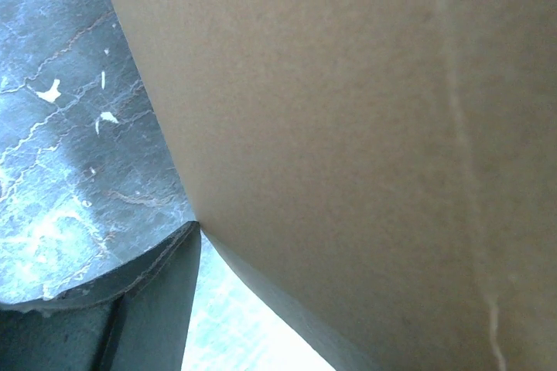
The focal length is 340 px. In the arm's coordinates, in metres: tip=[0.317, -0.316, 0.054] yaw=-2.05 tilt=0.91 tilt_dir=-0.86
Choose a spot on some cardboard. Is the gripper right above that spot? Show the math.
Cardboard: at (381, 147)
Spot straight below the gripper: (228, 215)
Error right in the image ~ -0.022 m (as if seen from straight overhead; perspective puts the point's pixel right of the landing spot)
Error up in the image ~ 0.030 m
Image right, in the arm's axes = (cos(yaw), sin(yaw)) = (cos(-2.05), sin(-2.05)) = (-0.461, -0.887)
Image up, in the arm's axes = (-sin(yaw), cos(yaw)) = (0.887, -0.461)
Move = error right * image right + error up * image up = -0.022 * (-0.461, -0.887) + 0.030 * (0.887, -0.461) = (0.037, 0.006) m
New position = tip + move = (0.317, -0.316) + (0.037, 0.006) = (0.354, -0.310) m
Distance to move = sqrt(0.037**2 + 0.006**2) = 0.037 m
Lined up (within 0.02 m)? 0.037 >= 0.02, so no
